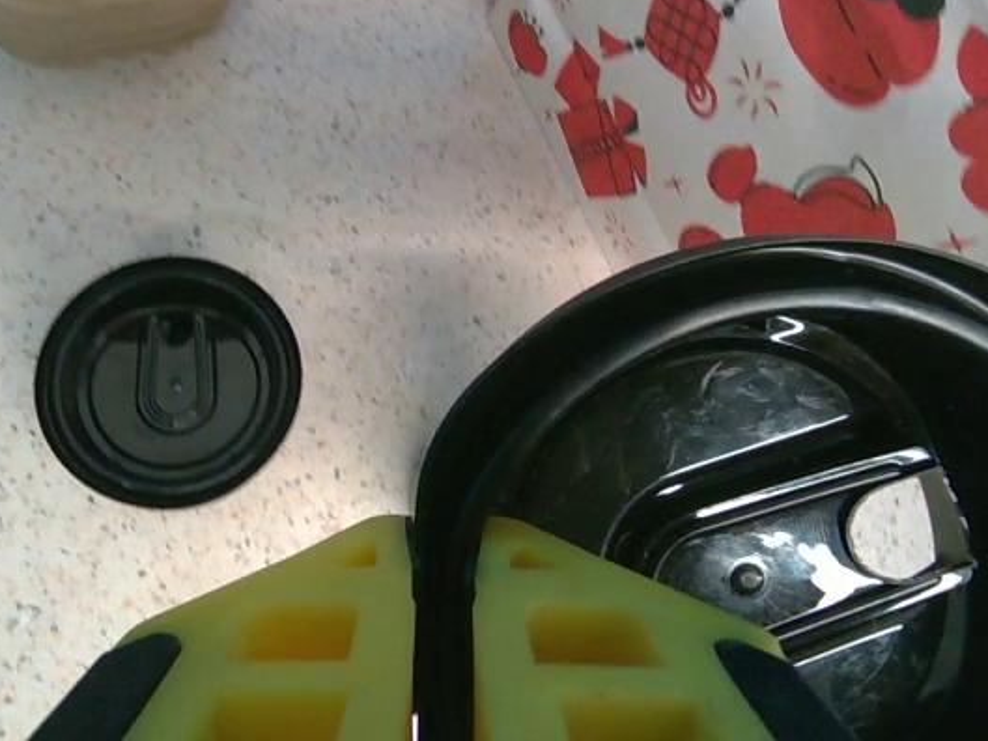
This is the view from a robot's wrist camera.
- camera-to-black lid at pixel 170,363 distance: 27.1 centimetres
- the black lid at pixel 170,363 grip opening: 8.8 centimetres
